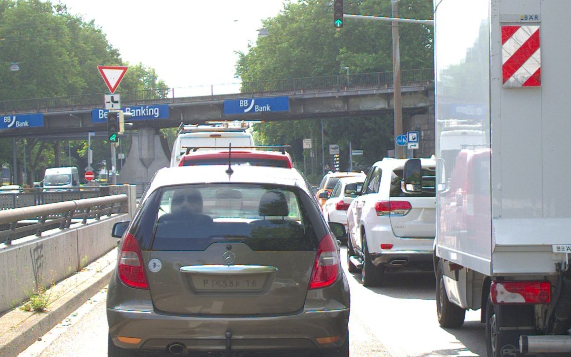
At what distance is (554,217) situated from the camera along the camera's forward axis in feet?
31.9

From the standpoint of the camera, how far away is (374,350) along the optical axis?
1274 centimetres

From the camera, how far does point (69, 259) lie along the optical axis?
61.5 feet

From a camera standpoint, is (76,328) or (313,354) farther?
(76,328)

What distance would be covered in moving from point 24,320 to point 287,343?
439 centimetres

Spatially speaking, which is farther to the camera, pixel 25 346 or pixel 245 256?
pixel 25 346

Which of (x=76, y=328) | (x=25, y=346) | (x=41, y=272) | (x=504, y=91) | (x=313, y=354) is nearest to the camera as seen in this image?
(x=504, y=91)

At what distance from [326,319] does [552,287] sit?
1.57 metres

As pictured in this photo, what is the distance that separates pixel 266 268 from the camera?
10.2 m

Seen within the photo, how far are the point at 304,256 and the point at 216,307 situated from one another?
0.71 meters

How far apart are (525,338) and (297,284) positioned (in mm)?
1604

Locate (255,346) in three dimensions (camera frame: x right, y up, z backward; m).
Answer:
(-0.21, -1.16, -10.11)

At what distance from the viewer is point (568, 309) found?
983 cm

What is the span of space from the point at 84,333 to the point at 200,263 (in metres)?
4.07

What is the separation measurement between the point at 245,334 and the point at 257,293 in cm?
36

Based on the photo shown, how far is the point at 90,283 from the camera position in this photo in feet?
60.1

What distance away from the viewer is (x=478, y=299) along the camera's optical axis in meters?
13.4

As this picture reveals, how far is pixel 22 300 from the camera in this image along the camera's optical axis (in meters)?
15.0

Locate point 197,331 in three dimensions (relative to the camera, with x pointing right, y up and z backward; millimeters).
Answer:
(-610, -1056, -10142)

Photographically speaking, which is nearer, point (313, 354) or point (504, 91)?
point (504, 91)

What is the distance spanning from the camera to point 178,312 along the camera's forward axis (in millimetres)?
10202

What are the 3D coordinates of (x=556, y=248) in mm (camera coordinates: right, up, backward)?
(1769, -455, -9597)

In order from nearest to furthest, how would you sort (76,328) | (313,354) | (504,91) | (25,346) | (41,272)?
1. (504,91)
2. (313,354)
3. (25,346)
4. (76,328)
5. (41,272)
